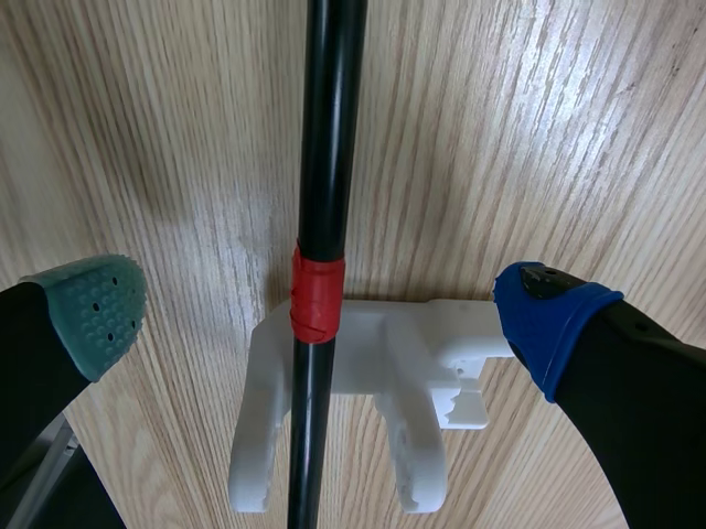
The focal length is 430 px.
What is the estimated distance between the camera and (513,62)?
10.6 cm

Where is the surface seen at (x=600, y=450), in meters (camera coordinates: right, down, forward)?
(0.045, 0.035, 0.079)

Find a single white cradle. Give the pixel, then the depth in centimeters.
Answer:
(368, 364), 14.1 centimeters

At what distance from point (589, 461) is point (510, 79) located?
0.203 m

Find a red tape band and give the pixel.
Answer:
(314,292)

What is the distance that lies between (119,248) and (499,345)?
0.401 ft

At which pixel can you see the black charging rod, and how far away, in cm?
(331, 132), 8.7 cm

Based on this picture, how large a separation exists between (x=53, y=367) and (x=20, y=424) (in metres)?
0.012

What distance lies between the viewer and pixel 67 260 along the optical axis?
13.7 centimetres

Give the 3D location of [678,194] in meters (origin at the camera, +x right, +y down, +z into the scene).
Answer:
(0.097, -0.021, 0.129)

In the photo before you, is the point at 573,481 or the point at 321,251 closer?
the point at 321,251

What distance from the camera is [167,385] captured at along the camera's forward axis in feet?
0.575

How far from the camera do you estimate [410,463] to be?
114 millimetres

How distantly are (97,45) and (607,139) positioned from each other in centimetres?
13.3

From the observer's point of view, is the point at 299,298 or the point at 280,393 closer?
the point at 299,298

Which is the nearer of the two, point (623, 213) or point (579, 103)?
point (579, 103)

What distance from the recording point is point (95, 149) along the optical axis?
11.6cm

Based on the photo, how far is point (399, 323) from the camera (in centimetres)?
14.2

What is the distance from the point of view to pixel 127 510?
239mm

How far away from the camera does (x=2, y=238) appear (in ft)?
0.432
